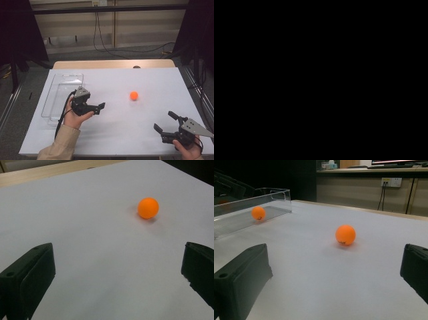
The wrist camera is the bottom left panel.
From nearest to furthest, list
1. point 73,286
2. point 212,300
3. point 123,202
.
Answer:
point 212,300, point 73,286, point 123,202

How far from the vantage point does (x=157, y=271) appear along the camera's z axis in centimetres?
21.8

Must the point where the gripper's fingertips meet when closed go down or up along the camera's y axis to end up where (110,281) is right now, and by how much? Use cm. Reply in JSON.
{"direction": "down", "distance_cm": 4.9}

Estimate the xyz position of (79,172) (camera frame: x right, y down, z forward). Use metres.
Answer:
(-0.072, -0.175, 0.374)

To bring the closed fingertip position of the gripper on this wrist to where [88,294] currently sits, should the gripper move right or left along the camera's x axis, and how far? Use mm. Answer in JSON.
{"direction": "left", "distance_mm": 30}

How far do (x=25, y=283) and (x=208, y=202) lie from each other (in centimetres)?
44.8

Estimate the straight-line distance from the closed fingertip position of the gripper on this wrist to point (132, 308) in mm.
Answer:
103

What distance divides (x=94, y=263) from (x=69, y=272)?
3.8 cm

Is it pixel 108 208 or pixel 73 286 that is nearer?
pixel 73 286

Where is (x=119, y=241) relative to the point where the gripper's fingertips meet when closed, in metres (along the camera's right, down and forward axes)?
(0.014, -0.005, 0.131)

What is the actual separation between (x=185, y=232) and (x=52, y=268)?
0.905ft

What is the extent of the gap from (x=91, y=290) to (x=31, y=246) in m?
0.111

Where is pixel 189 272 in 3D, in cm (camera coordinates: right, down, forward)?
(4.4, 1.8, 7.8)

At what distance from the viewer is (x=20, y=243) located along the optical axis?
214 mm

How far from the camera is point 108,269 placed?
0.207 metres

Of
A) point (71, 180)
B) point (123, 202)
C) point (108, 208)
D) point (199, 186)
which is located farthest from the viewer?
point (199, 186)

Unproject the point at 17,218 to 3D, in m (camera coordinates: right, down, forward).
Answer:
(-0.152, -0.036, 0.243)

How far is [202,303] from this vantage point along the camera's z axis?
197 millimetres

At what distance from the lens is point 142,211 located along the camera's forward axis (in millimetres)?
274

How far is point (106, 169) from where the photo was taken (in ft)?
1.345

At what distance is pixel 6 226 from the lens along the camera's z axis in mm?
229

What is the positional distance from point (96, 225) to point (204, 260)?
206 millimetres

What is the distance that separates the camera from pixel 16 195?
28.2 centimetres

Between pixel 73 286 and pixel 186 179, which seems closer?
pixel 73 286

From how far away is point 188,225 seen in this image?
0.301m

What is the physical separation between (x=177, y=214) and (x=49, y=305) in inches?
11.90

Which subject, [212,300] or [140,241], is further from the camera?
[140,241]
